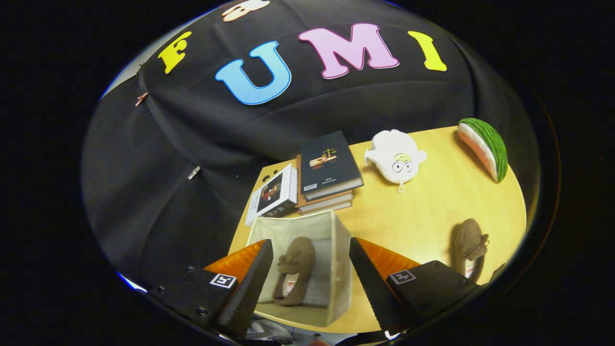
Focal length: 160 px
So how far away from us is the spot at [188, 164] in this picture, in centimeters? -> 76.1 cm
So how far away from us is the spot at [203, 232] in this picture, in centimeters? -> 71.1 cm
So how far away from us is the spot at [271, 73] in this picture, in centimeters? -> 48.9 cm
So how far away from us is the open storage box at [340, 250] in this picture, in centimeters? -> 23.7 cm
